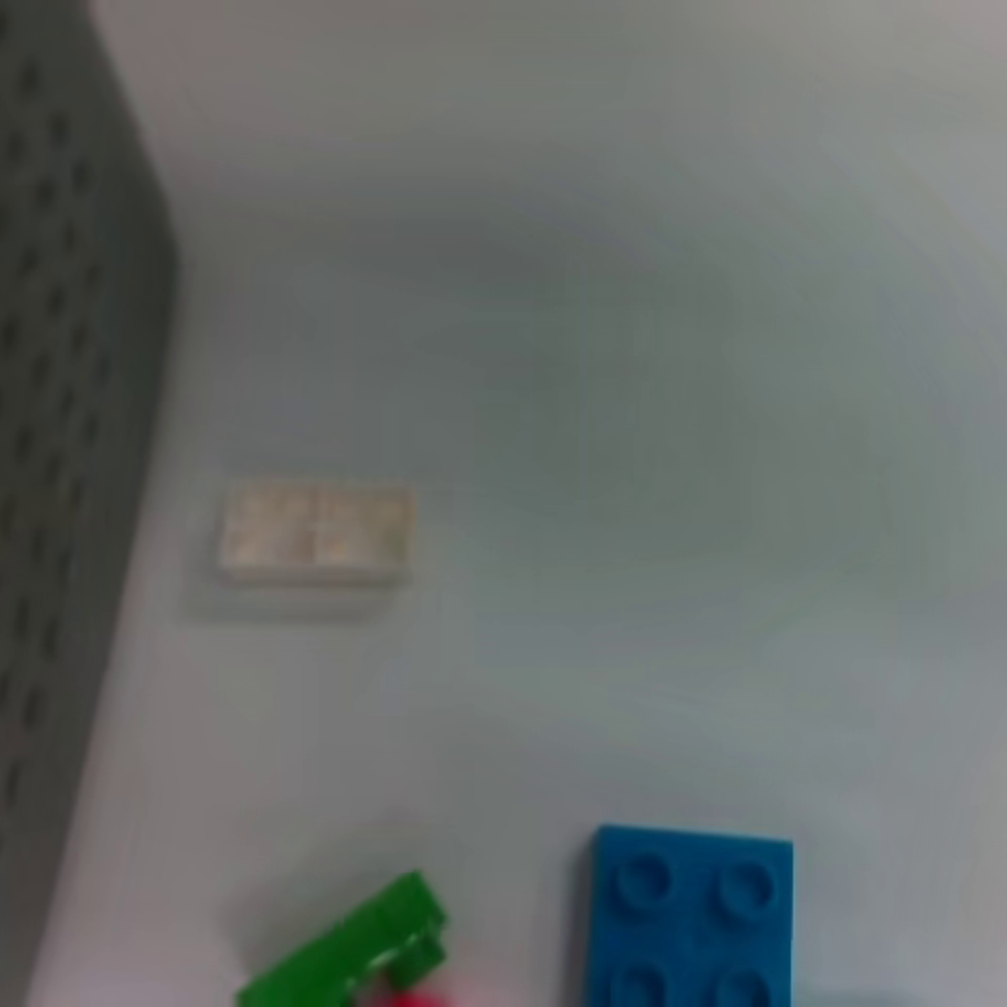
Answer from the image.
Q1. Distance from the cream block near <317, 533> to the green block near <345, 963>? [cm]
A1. approx. 6.8 cm

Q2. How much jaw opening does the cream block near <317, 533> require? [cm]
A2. approx. 1.9 cm

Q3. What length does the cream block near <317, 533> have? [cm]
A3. approx. 3.2 cm

